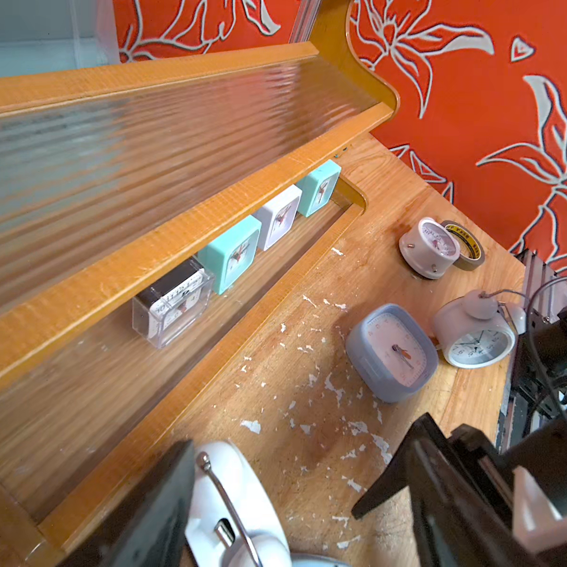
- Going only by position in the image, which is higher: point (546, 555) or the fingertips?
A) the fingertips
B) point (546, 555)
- A) the fingertips
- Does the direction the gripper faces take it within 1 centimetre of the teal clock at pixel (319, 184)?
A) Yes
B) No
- B) No
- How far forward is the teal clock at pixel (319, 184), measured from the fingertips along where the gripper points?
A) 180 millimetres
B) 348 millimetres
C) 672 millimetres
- B) 348 millimetres
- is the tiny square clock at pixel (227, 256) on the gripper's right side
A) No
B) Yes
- A) No
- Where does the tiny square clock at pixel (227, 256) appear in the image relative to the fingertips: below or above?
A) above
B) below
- A) above
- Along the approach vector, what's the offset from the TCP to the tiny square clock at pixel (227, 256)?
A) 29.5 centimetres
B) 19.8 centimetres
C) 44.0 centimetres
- B) 19.8 centimetres
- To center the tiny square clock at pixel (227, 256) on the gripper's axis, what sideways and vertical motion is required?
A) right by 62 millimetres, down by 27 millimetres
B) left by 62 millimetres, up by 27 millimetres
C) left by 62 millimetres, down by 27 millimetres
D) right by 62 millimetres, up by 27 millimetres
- C) left by 62 millimetres, down by 27 millimetres
